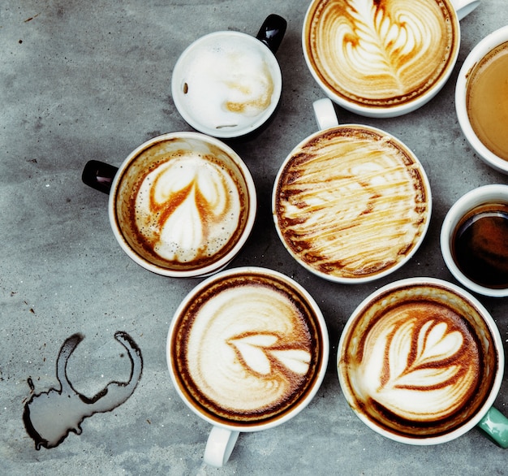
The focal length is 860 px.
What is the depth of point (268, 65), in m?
0.552
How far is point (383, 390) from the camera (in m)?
0.521
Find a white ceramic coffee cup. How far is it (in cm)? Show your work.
Location: (319, 362)
Endpoints: (213, 465), (275, 271)
Span in pixels = sqrt((275 - 213)^2 + (465 - 271)^2) = 204 px
Physical span: about 12.1 cm
Distance = focal length * physical span / span in pixels = 860 * 12.1 / 204 = 51.0 cm
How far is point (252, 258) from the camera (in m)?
0.566
